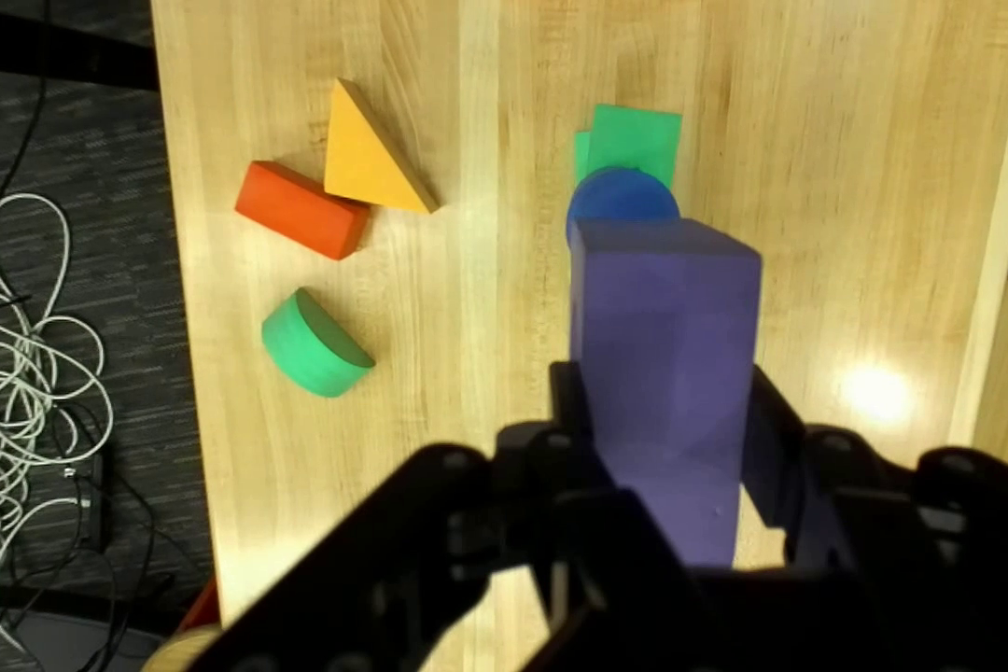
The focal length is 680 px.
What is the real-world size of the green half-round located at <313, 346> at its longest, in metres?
0.077 metres

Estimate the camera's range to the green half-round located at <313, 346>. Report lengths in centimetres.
47.7 centimetres

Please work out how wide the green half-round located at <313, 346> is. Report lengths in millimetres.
51 millimetres

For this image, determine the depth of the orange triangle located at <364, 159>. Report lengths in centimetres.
44.6 centimetres

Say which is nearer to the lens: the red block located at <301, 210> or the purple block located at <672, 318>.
The purple block

